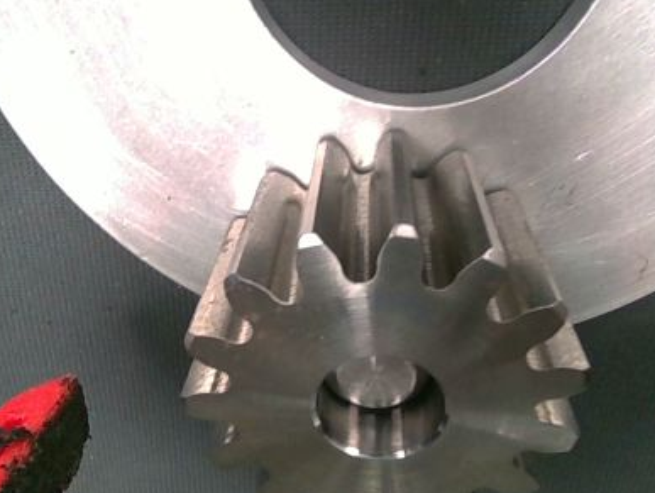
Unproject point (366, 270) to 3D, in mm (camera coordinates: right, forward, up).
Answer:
(5, 78, -3)

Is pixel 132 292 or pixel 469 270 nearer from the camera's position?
pixel 469 270

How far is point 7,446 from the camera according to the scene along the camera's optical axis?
0.078m

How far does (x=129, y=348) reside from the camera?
0.427 ft

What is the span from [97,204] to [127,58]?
26mm

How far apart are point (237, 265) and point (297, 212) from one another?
2.0 centimetres

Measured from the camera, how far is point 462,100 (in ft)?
0.312

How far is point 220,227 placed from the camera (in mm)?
107

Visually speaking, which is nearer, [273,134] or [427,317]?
[427,317]

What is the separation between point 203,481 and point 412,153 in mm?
93

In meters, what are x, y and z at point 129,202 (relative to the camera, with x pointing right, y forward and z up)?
(-0.032, 0.106, 0.007)

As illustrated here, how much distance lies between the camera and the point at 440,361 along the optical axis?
8.0 cm

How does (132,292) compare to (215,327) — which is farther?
(132,292)

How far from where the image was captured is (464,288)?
0.245ft

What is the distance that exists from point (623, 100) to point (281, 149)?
0.050 meters

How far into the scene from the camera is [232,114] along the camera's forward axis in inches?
3.83

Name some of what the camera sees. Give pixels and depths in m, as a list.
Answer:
- large gear (381, 353): 0.079 m

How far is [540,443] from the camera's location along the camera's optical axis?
0.085m
